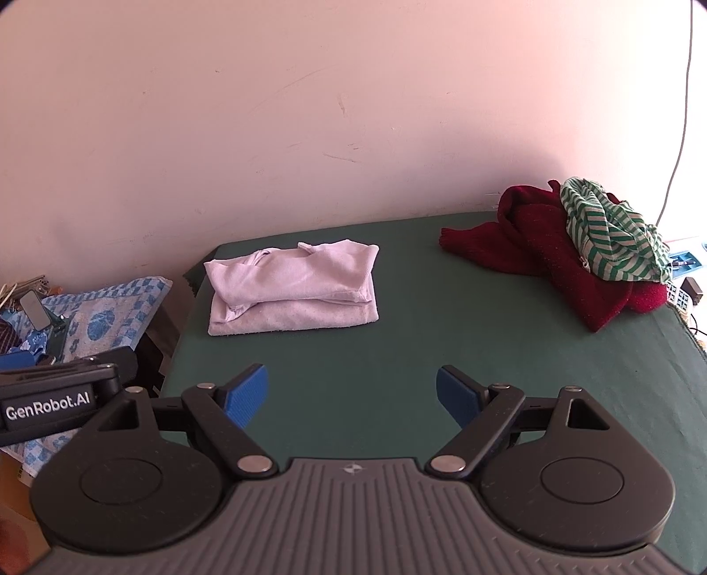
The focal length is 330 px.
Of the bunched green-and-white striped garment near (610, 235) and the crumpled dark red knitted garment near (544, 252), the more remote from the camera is the crumpled dark red knitted garment.
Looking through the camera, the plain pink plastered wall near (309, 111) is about 48.8 cm away.
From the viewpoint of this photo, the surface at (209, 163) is 52.9 cm away.
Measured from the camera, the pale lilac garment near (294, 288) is 43.8 cm away.
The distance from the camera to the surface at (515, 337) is 37.9 cm.
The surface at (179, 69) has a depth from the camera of 40.4 cm.
